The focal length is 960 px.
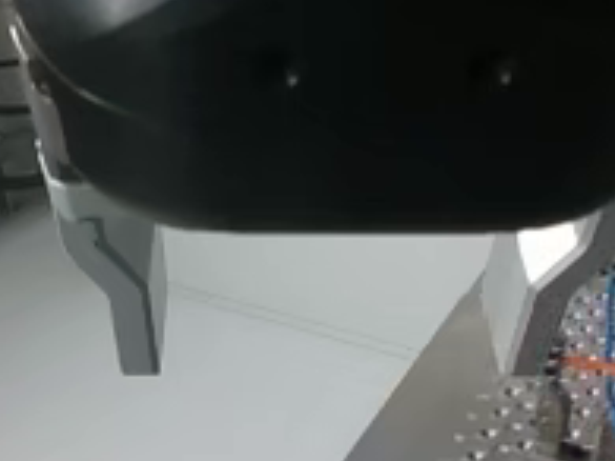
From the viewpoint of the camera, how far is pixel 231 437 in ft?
5.174

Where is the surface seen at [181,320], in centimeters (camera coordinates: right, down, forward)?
(-24.9, 17.8, 187.7)

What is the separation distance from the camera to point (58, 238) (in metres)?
2.180

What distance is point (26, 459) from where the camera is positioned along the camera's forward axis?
155.5 cm

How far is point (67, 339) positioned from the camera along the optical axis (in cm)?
183.8

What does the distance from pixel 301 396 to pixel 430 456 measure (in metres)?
1.156

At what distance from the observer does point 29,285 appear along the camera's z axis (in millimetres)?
2009

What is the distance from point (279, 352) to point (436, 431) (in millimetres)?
1251

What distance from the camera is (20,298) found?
6.465 ft

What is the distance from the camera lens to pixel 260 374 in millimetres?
1718

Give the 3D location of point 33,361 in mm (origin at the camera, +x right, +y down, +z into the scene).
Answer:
(-520, 248, 1783)

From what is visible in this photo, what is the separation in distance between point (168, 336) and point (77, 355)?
17.7 centimetres

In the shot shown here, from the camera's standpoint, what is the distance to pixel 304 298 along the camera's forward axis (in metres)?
1.788

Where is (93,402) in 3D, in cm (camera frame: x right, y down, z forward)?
(-38.1, 30.5, 167.3)

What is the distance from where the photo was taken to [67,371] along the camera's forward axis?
175.3 centimetres
